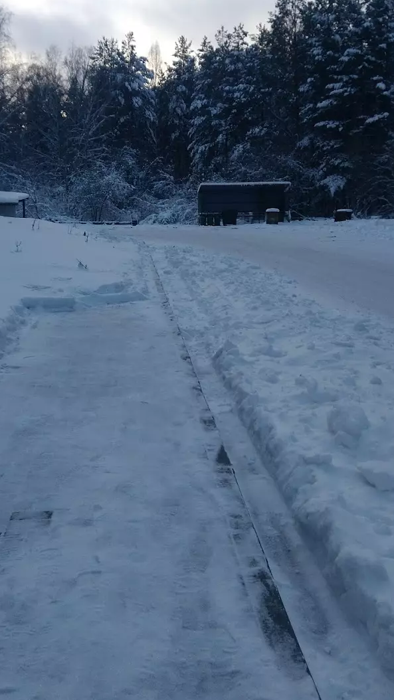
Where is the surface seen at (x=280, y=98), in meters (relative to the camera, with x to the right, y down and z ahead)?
(5.09, -15.29, 38.60)

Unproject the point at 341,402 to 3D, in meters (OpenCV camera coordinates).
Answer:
(0.99, 0.36, 4.35)

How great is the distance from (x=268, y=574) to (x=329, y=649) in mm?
463

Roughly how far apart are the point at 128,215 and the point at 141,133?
11.4 meters

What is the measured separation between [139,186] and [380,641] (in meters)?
45.8

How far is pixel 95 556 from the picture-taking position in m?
2.74

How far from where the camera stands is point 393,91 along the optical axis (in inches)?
1247

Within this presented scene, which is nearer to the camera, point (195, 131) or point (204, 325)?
point (204, 325)

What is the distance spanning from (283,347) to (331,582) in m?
3.41

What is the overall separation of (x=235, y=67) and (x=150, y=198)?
34.0 ft

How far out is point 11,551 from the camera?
2794mm

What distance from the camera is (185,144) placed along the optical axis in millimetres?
49024

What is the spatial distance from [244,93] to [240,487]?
4074 cm

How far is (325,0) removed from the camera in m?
37.6

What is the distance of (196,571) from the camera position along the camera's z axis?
105 inches

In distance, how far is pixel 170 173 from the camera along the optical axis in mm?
47401

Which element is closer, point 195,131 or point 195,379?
point 195,379

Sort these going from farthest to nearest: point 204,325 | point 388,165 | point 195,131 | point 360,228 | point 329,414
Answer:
point 195,131
point 388,165
point 360,228
point 204,325
point 329,414

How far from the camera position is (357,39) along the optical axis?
33969 mm

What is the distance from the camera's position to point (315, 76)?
3549 centimetres

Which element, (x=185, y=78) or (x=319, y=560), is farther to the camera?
(x=185, y=78)

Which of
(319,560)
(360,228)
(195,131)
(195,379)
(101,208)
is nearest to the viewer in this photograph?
(319,560)

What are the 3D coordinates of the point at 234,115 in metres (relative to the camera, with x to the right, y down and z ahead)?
(2.41, -15.17, 41.11)
